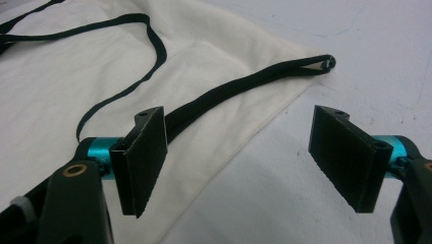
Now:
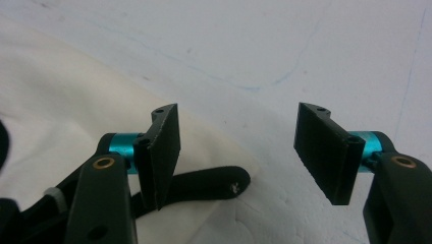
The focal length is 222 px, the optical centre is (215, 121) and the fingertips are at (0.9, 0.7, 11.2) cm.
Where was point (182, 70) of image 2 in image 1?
[270, 25]
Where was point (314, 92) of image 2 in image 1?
[364, 45]
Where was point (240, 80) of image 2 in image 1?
[312, 32]
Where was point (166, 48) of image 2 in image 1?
[257, 13]
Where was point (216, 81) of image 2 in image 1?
[295, 31]
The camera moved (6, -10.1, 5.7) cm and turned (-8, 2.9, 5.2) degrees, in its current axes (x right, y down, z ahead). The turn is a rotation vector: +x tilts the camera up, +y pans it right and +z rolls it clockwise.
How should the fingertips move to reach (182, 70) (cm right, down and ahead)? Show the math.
Same point in image 1: (270, 25)
Lens distortion: small
Corrected for the turn = (270, 25) rotated by (8, -2.9, -5.2) degrees = (251, -18)
Shift in y = -18 - 70 = -88 px
Pixels from centre = -18 - 121 = -139 px
Depth = (focal length * move down - pixels from centre * move ahead) / shift = (222 * (-10.1) - (-139) * 5.7) / (-88) = (-2242.2 - (-792.3)) / (-88) = -1449.9 / (-88) = 16.5 cm
Right of the camera = (x - centre x) * depth / focal length = (182 - 215) * 16.5 / 222 = -2.5 cm
Down from the camera = (y - centre y) * depth / focal length = (70 - 121) * 16.5 / 222 = -3.8 cm
From the fingertips = (right, down, depth) - fingertips = (-2.5, -3.8, 16.5) - (0.9, 0.7, 11.2) = (-3.4, -4.5, 5.3) cm
Between the fingers? no
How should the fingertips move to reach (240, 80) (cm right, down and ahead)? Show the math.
Same point in image 1: (312, 32)
Lens distortion: small
Corrected for the turn = (312, 32) rotated by (8, -2.9, -5.2) degrees = (295, -13)
Shift in y = -13 - 80 = -93 px
Pixels from centre = -13 - 121 = -134 px
Depth = (focal length * move down - pixels from centre * move ahead) / shift = (222 * (-10.1) - (-134) * 5.7) / (-93) = (-2242.2 - (-763.8)) / (-93) = -1478.4 / (-93) = 15.9 cm
Right of the camera = (x - centre x) * depth / focal length = (240 - 215) * 15.9 / 222 = 1.8 cm
Down from the camera = (y - centre y) * depth / focal length = (80 - 121) * 15.9 / 222 = -2.9 cm
From the fingertips = (right, down, depth) - fingertips = (1.8, -2.9, 15.9) - (0.9, 0.7, 11.2) = (0.9, -3.6, 4.7) cm
Between the fingers? no
